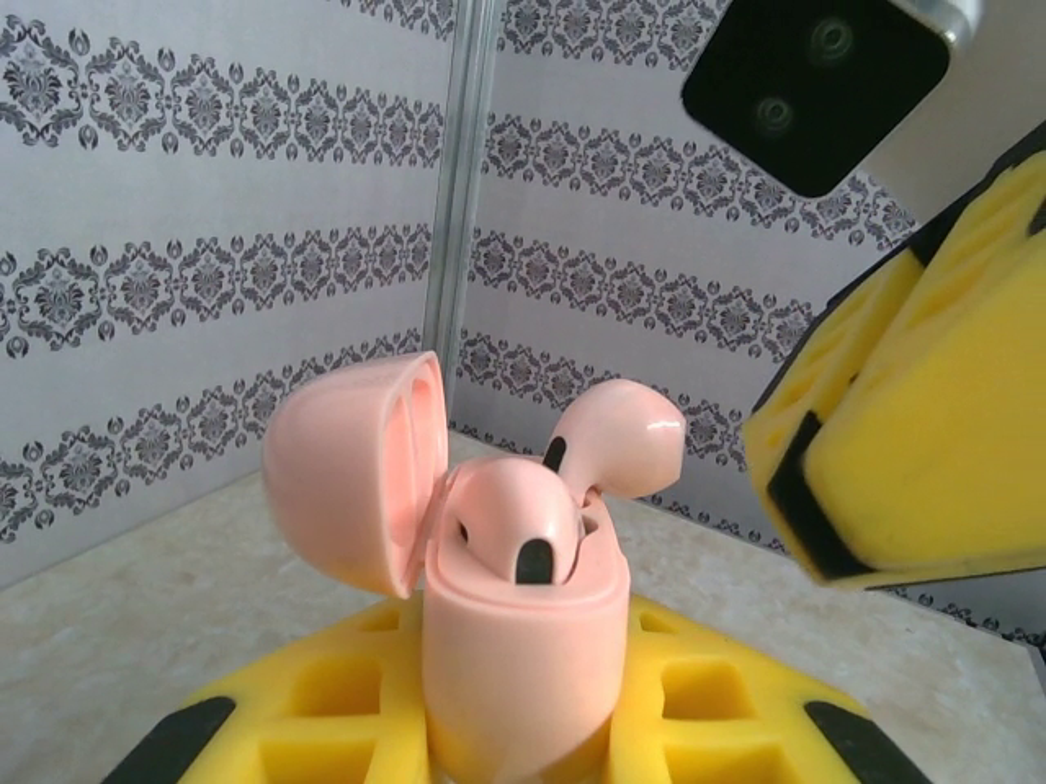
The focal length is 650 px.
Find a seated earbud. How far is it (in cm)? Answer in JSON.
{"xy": [514, 513], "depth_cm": 6.0}
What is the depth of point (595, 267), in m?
0.74
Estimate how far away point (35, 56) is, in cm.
38.2
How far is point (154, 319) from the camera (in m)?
0.50
